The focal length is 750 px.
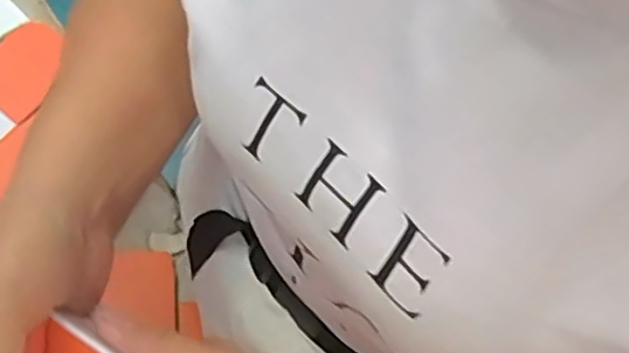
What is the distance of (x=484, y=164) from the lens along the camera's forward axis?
211mm

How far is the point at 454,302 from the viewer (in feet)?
0.740

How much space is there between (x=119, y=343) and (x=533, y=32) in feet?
0.630

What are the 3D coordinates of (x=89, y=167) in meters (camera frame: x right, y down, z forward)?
(-0.097, -0.004, 0.316)

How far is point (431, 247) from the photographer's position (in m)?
0.226

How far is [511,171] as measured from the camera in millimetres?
208

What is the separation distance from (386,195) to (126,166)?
0.143m

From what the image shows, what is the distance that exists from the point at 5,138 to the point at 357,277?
1.188 ft

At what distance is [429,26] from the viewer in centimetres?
21.4

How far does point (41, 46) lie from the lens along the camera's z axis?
1.902 feet

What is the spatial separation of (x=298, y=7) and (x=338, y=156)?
0.049m

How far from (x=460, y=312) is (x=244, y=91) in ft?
0.327

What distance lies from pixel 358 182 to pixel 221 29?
72 millimetres

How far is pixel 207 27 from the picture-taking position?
261 millimetres

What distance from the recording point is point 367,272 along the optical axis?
0.242 meters

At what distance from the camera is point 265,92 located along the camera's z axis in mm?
249

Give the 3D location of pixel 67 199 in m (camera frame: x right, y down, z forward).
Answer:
(-0.102, 0.009, 0.301)

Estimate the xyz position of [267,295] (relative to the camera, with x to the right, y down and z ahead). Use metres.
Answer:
(-0.026, 0.064, 0.404)
